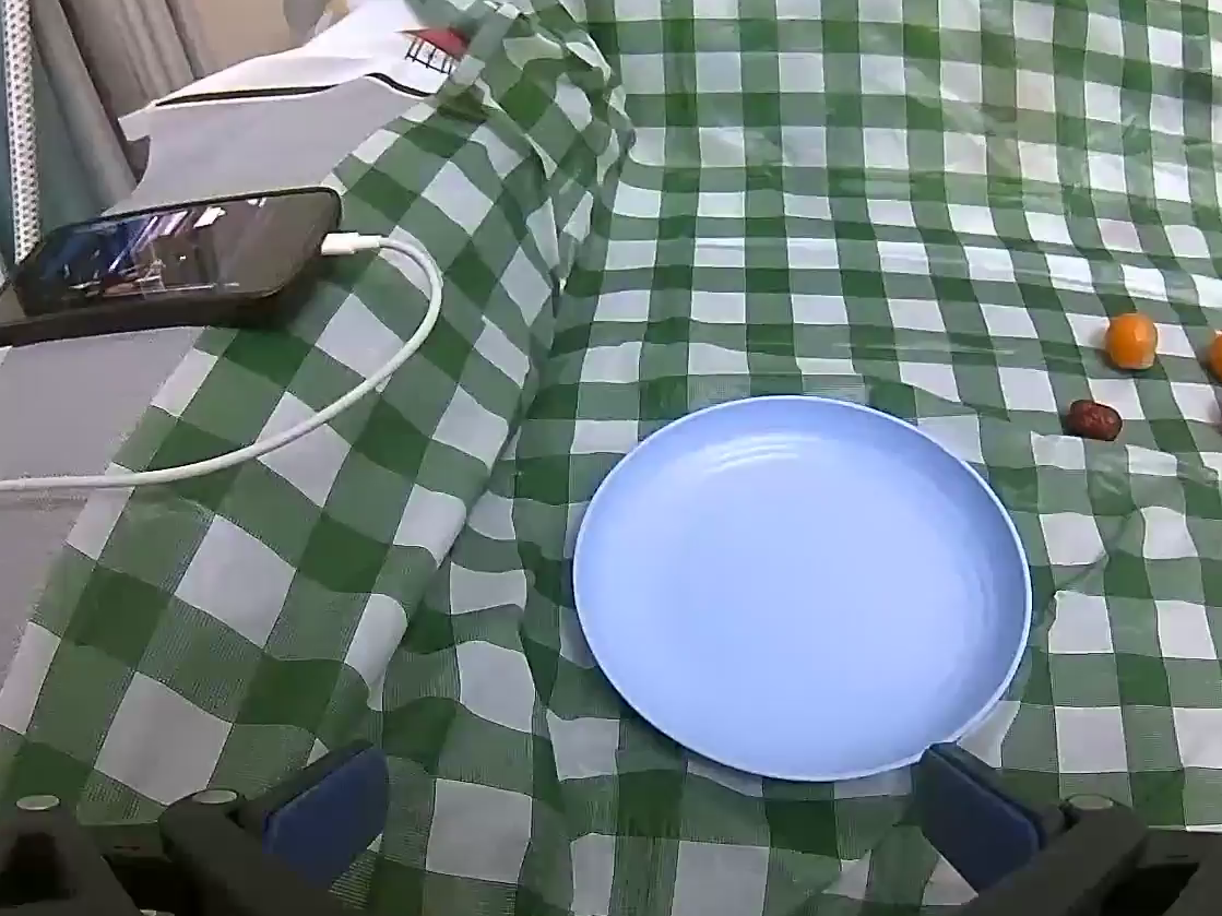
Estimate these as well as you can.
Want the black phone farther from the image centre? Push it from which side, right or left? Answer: right
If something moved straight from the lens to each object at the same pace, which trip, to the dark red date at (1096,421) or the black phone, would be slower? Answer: the dark red date
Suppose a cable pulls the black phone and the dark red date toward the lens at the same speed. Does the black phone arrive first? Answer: yes
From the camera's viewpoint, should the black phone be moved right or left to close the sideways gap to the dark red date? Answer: right
